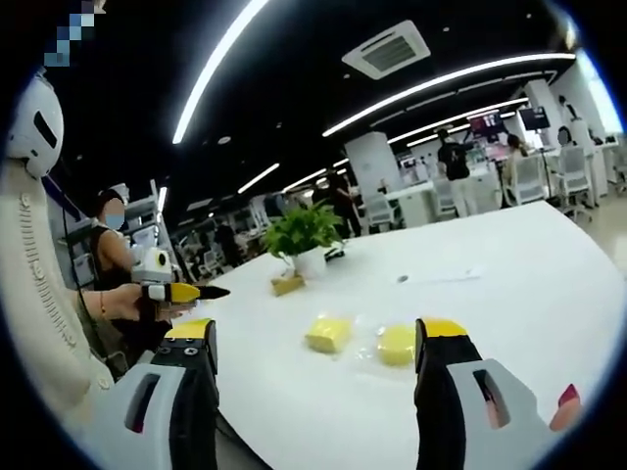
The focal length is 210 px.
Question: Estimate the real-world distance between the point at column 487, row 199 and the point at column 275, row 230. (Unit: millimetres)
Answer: Straight line: 2926 mm.

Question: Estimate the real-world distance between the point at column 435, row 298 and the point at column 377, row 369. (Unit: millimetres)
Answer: Straight line: 239 mm.

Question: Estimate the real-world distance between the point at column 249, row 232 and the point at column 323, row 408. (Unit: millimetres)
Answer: Straight line: 5625 mm.

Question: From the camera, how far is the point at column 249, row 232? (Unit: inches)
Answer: Depth: 218.9 in.

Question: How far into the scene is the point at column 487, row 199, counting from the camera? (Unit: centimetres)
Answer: It's about 215.4 cm away.

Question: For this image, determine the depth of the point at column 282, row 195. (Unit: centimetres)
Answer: About 537.6 cm.

